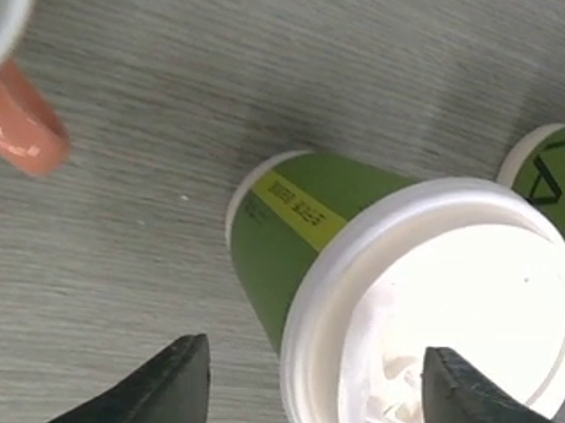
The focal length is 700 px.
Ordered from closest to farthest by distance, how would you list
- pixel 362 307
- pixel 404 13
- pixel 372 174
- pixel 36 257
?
1. pixel 362 307
2. pixel 372 174
3. pixel 36 257
4. pixel 404 13

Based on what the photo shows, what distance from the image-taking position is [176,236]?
0.269 m

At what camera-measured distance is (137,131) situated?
0.827 ft

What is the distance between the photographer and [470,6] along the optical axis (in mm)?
284

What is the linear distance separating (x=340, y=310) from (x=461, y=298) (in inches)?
1.28

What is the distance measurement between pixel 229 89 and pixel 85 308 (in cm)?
9.9

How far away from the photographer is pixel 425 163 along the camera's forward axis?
30.0 centimetres

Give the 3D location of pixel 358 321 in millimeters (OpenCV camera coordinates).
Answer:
(18, 27, 166)

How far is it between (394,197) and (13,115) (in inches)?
3.65

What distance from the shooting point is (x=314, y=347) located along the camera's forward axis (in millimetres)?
167

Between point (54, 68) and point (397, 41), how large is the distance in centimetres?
12.8

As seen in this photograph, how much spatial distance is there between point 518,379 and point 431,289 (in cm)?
4.4

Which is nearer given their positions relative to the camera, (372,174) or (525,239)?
(525,239)

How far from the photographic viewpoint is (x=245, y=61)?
25.8 centimetres

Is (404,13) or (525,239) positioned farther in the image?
(404,13)

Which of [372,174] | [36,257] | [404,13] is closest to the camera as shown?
[372,174]

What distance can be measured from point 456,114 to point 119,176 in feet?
0.466

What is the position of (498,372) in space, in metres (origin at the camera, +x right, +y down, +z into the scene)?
(0.060, 0.044, 0.185)

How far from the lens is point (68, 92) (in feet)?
0.787

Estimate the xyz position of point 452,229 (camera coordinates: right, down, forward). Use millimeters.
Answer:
(42, 4, 168)

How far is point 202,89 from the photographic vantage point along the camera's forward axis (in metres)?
0.256

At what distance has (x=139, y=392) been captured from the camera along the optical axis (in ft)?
0.366

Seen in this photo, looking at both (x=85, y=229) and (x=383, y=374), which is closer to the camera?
(x=383, y=374)
